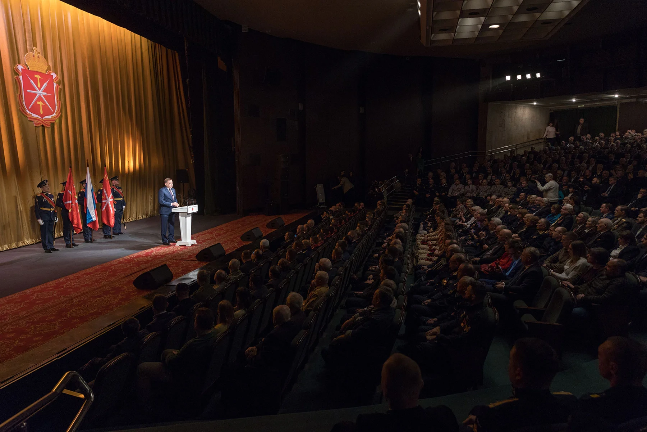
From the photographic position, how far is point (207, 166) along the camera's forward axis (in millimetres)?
11383

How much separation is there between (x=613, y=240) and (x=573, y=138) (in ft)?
44.6

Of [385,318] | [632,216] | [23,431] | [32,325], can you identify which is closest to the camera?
[23,431]

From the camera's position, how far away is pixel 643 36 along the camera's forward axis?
38.8ft

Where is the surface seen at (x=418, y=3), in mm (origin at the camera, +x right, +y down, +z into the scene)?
(1897, -4218, 8523)

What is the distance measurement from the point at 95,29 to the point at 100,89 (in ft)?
4.04

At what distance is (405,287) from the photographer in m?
3.99

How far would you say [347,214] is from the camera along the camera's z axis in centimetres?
947

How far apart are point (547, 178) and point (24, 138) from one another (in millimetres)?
10408

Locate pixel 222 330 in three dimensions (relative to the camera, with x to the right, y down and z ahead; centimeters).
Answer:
(-71, 80, 299)

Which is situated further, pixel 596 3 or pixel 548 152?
pixel 548 152

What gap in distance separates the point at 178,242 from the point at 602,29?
41.6 ft

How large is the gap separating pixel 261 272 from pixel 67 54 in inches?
268

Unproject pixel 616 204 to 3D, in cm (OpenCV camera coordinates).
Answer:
(567, -22, 829)

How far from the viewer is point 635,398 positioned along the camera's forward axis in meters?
1.55

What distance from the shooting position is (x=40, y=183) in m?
7.38

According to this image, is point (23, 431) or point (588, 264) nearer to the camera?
point (23, 431)

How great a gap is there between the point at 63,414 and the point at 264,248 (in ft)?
12.0

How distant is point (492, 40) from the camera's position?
10.8 m

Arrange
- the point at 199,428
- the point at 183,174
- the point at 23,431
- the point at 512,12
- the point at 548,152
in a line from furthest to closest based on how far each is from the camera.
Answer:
the point at 548,152 > the point at 183,174 > the point at 512,12 > the point at 199,428 > the point at 23,431

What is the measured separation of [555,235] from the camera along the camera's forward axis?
5.48 m

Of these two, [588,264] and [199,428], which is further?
[588,264]

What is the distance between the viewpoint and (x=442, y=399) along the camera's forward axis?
8.13 ft
